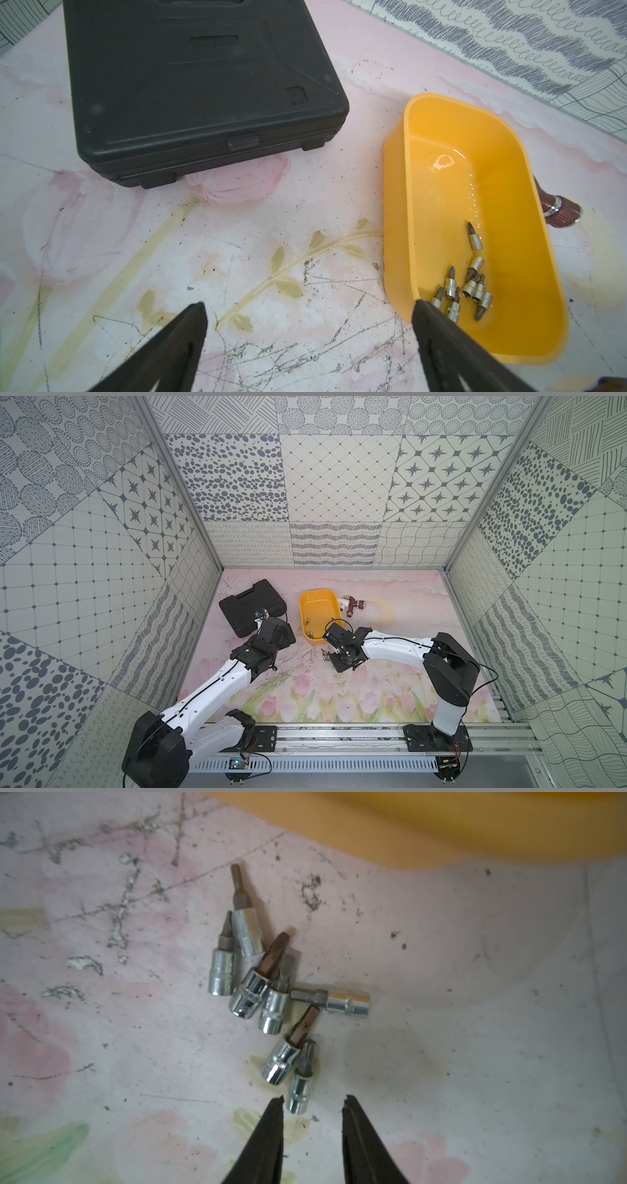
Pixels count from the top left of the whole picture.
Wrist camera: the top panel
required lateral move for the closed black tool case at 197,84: Left
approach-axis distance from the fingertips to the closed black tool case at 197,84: 14 centimeters
